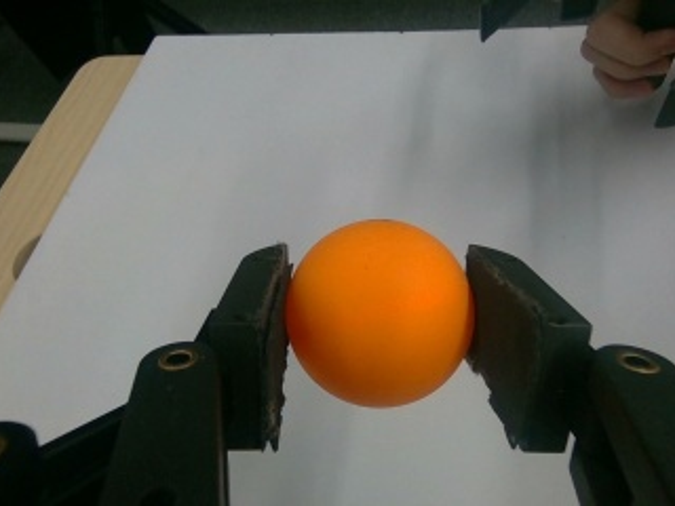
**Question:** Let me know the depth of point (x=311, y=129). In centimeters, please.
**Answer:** Somewhere near 36.7 cm.

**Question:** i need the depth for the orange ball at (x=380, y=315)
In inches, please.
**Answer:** Around 2.9 in.

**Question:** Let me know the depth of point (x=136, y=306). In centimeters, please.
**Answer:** Close to 31.4 cm.

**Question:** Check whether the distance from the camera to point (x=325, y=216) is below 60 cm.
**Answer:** Yes

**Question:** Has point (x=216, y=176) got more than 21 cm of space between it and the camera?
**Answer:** Yes

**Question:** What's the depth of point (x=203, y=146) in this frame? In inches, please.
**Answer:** About 14.8 in from the camera.

